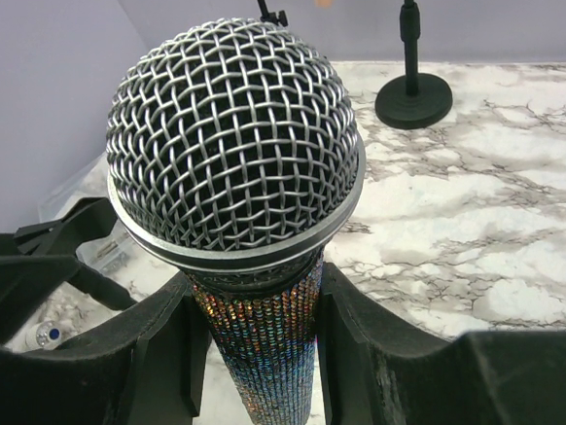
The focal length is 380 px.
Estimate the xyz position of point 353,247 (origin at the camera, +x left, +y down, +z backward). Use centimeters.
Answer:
(-8.6, 4.3, -47.0)

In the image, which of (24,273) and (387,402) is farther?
(24,273)

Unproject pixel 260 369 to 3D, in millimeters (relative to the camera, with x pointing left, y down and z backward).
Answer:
(8, 52, -126)

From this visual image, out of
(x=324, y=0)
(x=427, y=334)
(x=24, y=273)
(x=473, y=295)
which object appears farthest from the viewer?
(x=324, y=0)

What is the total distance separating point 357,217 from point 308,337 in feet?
1.25

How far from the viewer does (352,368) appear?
80 mm

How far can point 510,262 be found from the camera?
405mm

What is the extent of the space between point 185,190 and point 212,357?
0.42 metres

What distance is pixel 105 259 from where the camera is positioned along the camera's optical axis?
1.788 ft

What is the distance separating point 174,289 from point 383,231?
0.39 metres

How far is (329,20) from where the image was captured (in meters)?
0.65

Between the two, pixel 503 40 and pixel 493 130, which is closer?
pixel 493 130

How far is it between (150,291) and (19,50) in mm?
474

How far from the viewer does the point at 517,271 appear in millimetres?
397

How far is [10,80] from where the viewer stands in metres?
0.63

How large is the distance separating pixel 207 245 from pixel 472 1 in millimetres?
620

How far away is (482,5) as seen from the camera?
53.4 cm

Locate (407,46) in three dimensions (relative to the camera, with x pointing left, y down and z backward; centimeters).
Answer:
(-16.3, -21.7, -50.2)

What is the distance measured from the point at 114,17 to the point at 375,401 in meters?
0.91

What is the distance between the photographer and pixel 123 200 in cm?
7.5

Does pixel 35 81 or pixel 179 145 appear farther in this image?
pixel 35 81

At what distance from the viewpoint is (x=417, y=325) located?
0.40 meters

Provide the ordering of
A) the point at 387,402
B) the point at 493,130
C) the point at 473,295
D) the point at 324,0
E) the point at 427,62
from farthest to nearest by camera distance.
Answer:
the point at 427,62 > the point at 324,0 > the point at 493,130 > the point at 473,295 > the point at 387,402
